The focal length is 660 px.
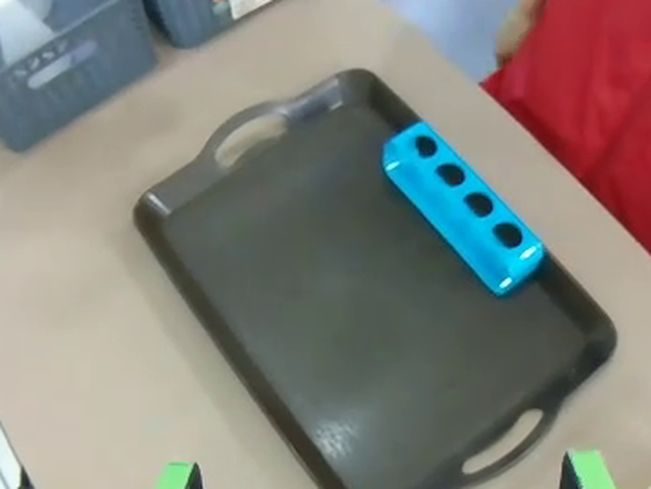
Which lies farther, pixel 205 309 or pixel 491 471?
pixel 205 309

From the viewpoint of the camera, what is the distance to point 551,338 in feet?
1.845

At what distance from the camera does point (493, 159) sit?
2.133 ft

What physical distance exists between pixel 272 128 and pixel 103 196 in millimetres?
190

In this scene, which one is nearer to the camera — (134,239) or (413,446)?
(413,446)

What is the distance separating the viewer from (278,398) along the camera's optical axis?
554mm

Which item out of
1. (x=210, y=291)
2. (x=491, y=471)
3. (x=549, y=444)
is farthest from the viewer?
(x=210, y=291)

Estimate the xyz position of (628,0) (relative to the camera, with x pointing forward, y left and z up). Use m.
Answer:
(0.547, -0.278, 0.232)

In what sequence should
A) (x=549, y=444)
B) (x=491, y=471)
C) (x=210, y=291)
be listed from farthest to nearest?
(x=210, y=291), (x=549, y=444), (x=491, y=471)

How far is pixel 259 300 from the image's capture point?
1.962 ft

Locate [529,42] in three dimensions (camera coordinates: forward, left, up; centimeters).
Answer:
(71.9, -23.2, 23.6)

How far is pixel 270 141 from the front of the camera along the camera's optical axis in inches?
26.56

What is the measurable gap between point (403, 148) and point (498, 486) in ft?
1.011

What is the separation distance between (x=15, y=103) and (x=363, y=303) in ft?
1.367

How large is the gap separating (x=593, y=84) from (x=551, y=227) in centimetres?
15.9

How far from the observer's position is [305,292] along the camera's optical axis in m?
0.597

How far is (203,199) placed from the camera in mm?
649

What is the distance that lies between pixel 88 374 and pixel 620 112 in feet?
1.893

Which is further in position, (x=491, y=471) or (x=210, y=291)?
(x=210, y=291)

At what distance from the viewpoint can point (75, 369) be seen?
58.6 centimetres

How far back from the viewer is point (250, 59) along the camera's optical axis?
73.3 centimetres

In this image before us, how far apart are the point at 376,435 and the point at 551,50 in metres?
0.446

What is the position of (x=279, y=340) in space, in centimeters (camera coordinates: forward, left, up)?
(57.9, 4.1, -8.4)
